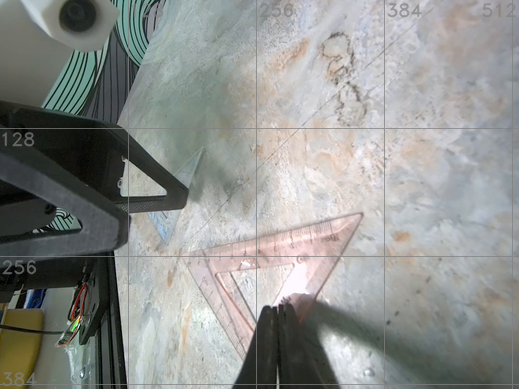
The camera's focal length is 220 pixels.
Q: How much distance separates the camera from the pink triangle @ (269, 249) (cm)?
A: About 11 centimetres.
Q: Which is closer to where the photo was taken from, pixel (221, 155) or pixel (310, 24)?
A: Pixel (310, 24).
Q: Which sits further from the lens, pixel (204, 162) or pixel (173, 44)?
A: Pixel (173, 44).
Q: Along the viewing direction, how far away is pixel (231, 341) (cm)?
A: About 12 centimetres.
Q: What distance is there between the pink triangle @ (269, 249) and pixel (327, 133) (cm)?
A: About 6 centimetres.
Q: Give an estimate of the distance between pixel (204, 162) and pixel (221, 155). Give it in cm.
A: About 2 centimetres.
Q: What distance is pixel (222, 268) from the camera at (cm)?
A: About 14 centimetres.
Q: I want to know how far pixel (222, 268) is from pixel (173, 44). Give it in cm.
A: About 34 centimetres.
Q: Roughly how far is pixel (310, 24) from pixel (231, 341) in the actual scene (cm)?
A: About 17 centimetres.
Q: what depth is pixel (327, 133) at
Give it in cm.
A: About 10 centimetres.
